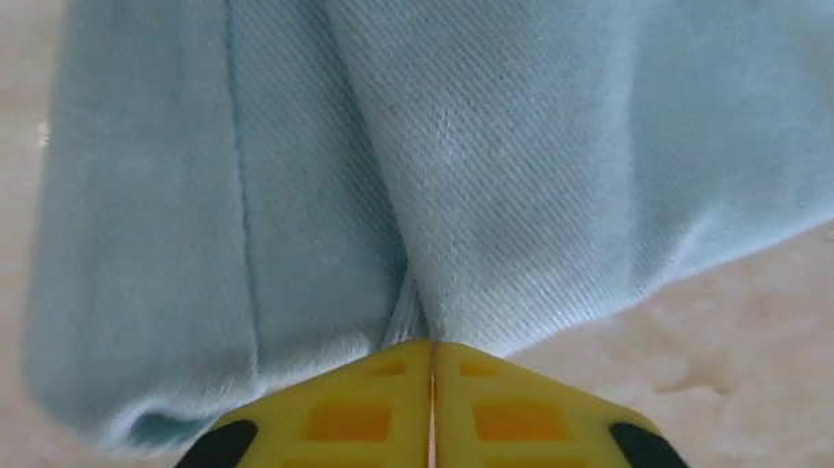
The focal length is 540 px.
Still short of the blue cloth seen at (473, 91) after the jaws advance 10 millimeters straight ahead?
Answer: yes
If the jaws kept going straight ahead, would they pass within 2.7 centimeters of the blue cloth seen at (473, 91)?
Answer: no
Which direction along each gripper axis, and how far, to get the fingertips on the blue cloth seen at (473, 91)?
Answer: right: 8 millimeters, then up: 40 millimeters, then forward: 32 millimeters
